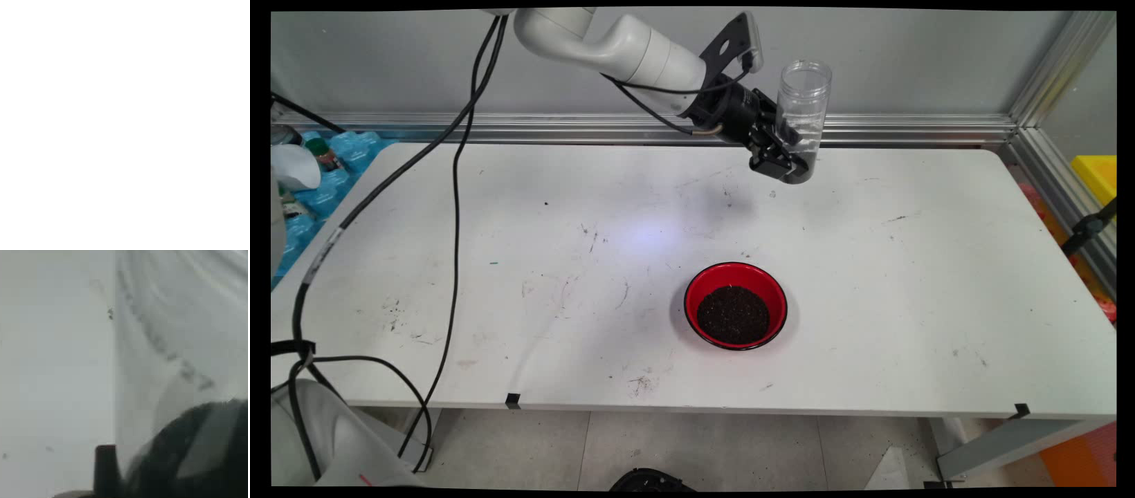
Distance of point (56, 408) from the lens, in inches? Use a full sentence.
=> Along the camera's viewing axis, point (56, 408) is 18.1 in out.
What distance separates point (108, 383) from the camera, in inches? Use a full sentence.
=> Point (108, 383) has a depth from the camera of 18.5 in.
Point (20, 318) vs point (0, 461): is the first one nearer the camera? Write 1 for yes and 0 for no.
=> 0
